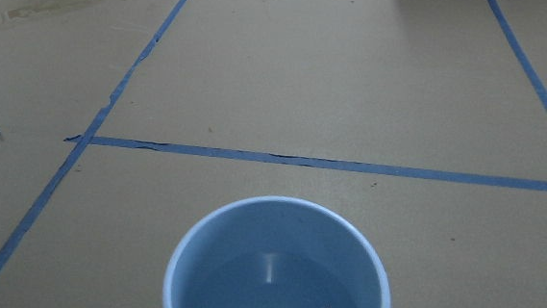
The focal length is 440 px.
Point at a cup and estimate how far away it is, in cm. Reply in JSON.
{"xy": [274, 286], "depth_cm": 20.8}
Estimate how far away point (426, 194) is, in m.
0.322
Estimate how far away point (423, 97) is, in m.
0.414
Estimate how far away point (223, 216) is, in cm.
17.8
